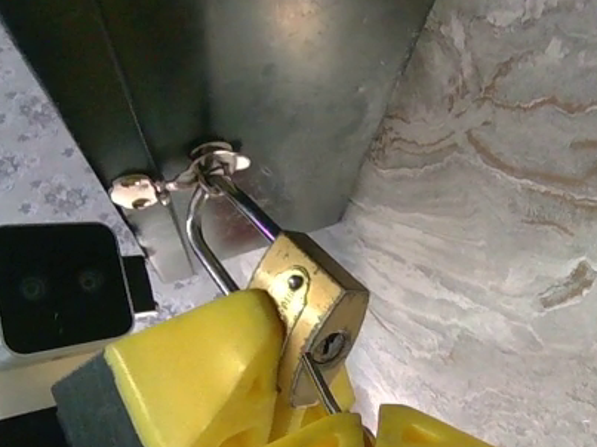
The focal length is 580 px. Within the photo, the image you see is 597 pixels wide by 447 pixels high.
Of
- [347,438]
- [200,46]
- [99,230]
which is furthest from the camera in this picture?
[99,230]

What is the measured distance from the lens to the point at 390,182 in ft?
0.699

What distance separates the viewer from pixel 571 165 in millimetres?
122

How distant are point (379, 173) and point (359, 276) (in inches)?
2.75

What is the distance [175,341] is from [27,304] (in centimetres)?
8.0

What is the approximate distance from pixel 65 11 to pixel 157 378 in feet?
0.238

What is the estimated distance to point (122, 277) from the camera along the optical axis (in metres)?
0.209

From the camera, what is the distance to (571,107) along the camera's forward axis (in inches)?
4.60

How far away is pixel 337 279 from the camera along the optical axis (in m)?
0.118

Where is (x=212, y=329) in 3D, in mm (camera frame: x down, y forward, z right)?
(23, 126, -18)

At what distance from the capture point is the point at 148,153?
0.145m

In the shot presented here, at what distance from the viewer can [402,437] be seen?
80 mm

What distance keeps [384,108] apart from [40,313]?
0.126 m

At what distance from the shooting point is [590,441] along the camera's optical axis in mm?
141

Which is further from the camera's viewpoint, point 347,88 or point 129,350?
point 347,88

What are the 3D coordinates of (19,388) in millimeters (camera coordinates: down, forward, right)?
(51, 188, -86)

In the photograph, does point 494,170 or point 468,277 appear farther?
point 468,277

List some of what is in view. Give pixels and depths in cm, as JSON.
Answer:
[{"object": "key", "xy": [326, 397], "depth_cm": 13.0}]
